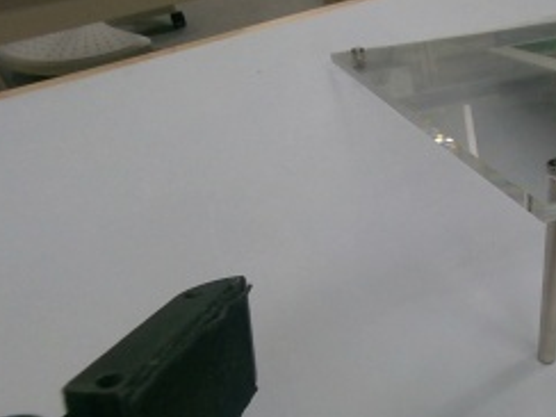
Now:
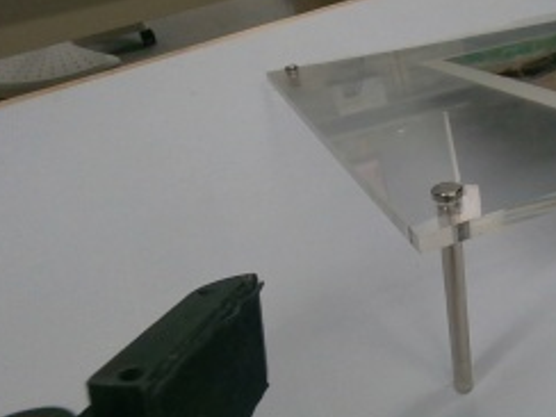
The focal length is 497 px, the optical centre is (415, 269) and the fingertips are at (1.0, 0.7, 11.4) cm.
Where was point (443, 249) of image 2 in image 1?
[549, 224]
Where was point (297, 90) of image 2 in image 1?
[362, 71]
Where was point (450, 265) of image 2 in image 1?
[553, 239]
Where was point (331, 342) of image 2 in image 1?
[416, 312]
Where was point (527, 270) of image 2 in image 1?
out of view
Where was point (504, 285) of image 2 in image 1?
out of view
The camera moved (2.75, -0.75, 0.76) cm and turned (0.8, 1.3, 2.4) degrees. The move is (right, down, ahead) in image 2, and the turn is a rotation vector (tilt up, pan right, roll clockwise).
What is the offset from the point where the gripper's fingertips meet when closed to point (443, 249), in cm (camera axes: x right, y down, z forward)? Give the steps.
In image 1: (549, 224)
Lens distortion: small
Without the rotation = (549, 224) rotated by (-0.8, -1.3, -2.4) degrees = (535, 226)
Parallax in x = 535 - 443 = 92 px
Pixels from centre = 535 - 415 = 120 px
Depth = (focal length · move right - pixels from centre · move ahead) / parallax = (497 · 2.75 - 120 · 0.76) / 92 = (1366.75 - 91.2) / 92 = 1275.55 / 92 = 13.9 cm
Right of the camera = (x - centre x) · depth / focal length = (443 - 415) · 13.9 / 497 = 0.8 cm
Down from the camera = (y - centre y) · depth / focal length = (249 - 269) · 13.9 / 497 = -0.6 cm
From the fingertips = (right, down, depth) - fingertips = (0.8, -0.6, 13.9) - (1.0, 0.7, 11.4) = (-0.2, -1.3, 2.5) cm
Between the fingers? no
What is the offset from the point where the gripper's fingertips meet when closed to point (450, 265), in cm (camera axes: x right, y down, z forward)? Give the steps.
In image 1: (553, 239)
Lens distortion: small
Without the rotation = (553, 239) rotated by (-0.8, -1.3, -2.4) degrees = (540, 241)
Parallax in x = 540 - 450 = 90 px
Pixels from centre = 540 - 415 = 125 px
Depth = (focal length · move right - pixels from centre · move ahead) / parallax = (497 · 2.75 - 125 · 0.76) / 90 = (1366.75 - 95) / 90 = 1271.75 / 90 = 14.1 cm
Right of the camera = (x - centre x) · depth / focal length = (450 - 415) · 14.1 / 497 = 1.0 cm
Down from the camera = (y - centre y) · depth / focal length = (265 - 269) · 14.1 / 497 = -0.1 cm
From the fingertips = (right, down, depth) - fingertips = (1.0, -0.1, 14.1) - (1.0, 0.7, 11.4) = (0.0, -0.8, 2.7) cm
Between the fingers? no
